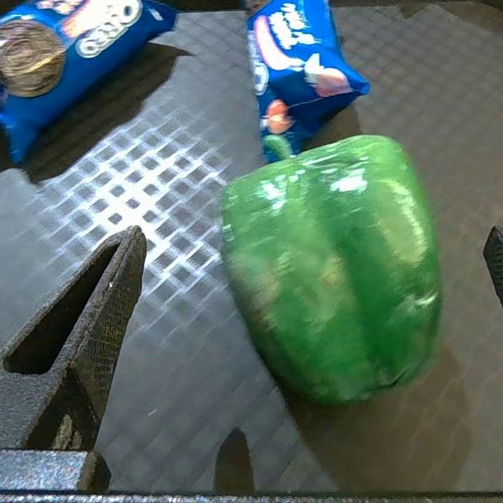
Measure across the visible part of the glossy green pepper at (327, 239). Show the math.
True size ≈ 7.6 cm
Opposite edges: (300, 154), (376, 391)
Apparent size = √((376 - 300)² + (391 - 154)²) = 249 px
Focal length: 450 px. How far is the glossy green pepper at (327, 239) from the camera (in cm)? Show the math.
Distance from the camera = focal length × true size / apparent size = 450 × 7.6 / 249 = 13.7 cm
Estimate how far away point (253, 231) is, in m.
0.133
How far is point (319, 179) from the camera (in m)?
0.136
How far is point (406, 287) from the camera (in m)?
0.127
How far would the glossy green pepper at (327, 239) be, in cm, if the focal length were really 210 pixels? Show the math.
Distance from the camera = focal length × true size / apparent size = 210 × 7.6 / 249 = 6.4 cm
